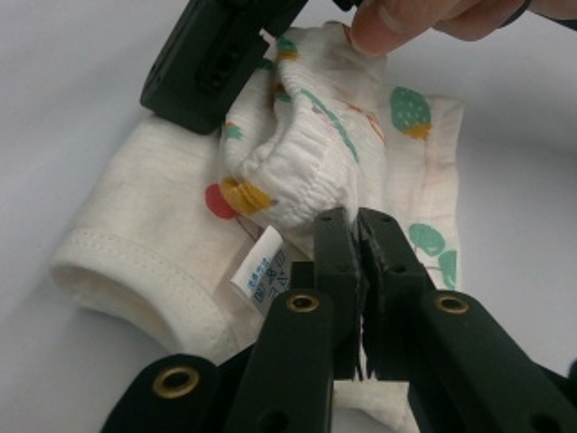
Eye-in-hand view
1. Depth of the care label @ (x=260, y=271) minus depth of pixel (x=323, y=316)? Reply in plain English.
Measured from the camera, the care label @ (x=260, y=271) sits behind pixel (x=323, y=316) by 2.8 centimetres.
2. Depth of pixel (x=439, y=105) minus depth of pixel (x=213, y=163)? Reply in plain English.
Measured from the camera, pixel (x=439, y=105) sits behind pixel (x=213, y=163) by 8.3 centimetres.
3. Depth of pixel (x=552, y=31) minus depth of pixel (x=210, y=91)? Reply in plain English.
Measured from the camera, pixel (x=552, y=31) sits behind pixel (x=210, y=91) by 18.3 centimetres.
